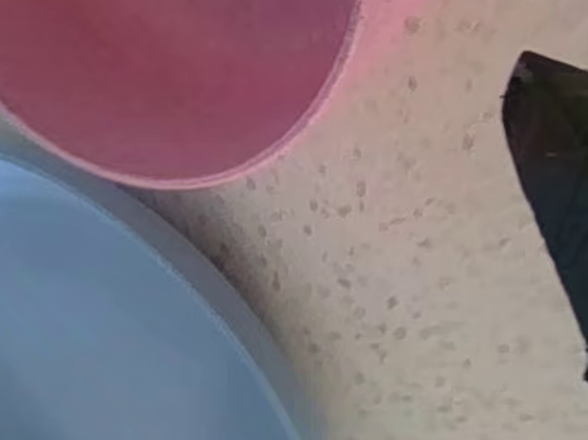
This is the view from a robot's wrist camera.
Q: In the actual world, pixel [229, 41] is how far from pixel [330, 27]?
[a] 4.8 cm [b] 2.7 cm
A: b
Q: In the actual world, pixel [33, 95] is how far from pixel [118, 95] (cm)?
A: 2.0 cm.
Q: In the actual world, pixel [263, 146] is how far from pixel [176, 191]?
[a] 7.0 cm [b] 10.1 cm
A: b
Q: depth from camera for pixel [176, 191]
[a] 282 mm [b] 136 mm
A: a
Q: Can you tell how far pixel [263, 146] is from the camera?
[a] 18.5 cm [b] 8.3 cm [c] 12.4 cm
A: a
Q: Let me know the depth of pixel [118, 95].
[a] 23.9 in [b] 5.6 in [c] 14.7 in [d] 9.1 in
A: d
